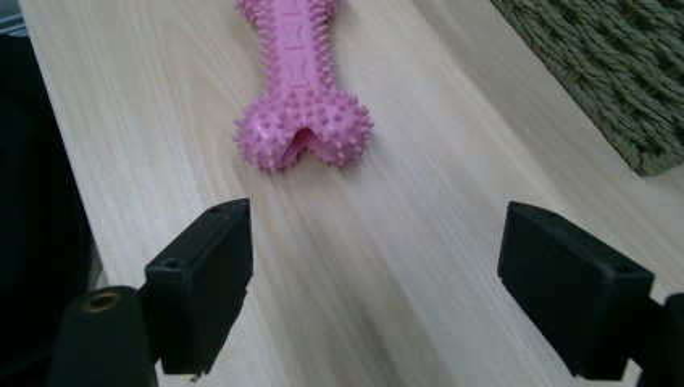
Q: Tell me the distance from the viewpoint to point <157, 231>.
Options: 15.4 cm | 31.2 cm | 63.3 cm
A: 15.4 cm
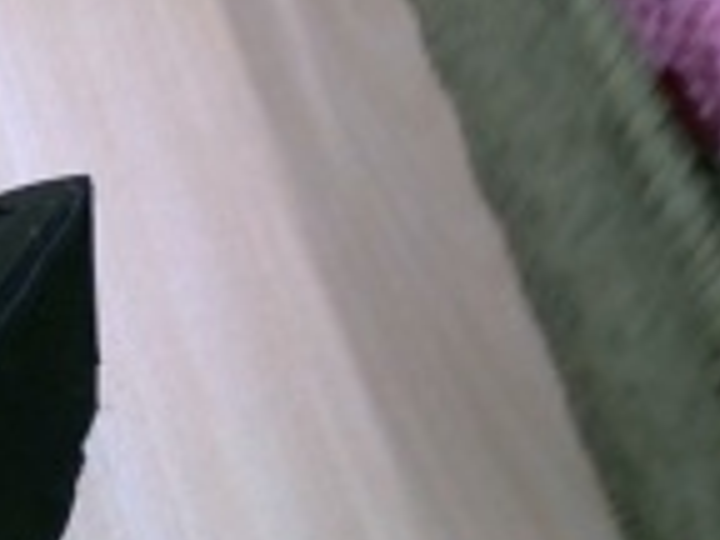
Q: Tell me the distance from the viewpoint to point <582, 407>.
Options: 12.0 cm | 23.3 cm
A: 23.3 cm
